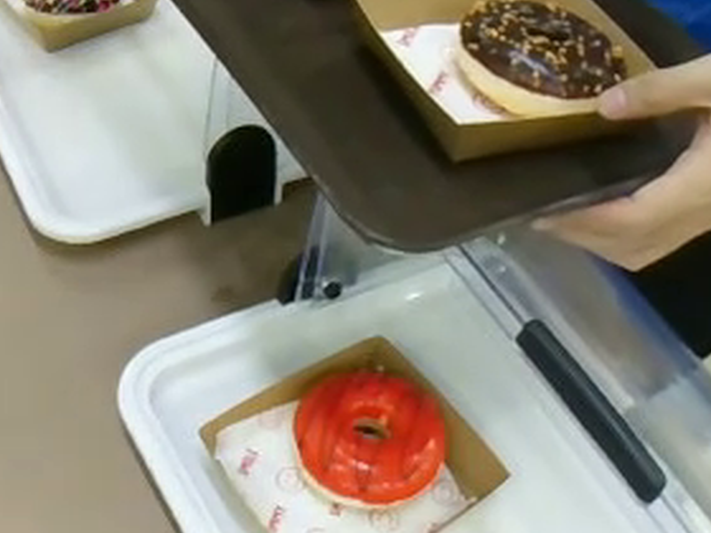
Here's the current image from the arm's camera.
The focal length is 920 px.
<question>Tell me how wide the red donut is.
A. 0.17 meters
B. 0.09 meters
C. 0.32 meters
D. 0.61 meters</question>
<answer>B</answer>
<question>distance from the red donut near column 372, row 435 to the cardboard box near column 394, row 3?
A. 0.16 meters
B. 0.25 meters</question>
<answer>B</answer>
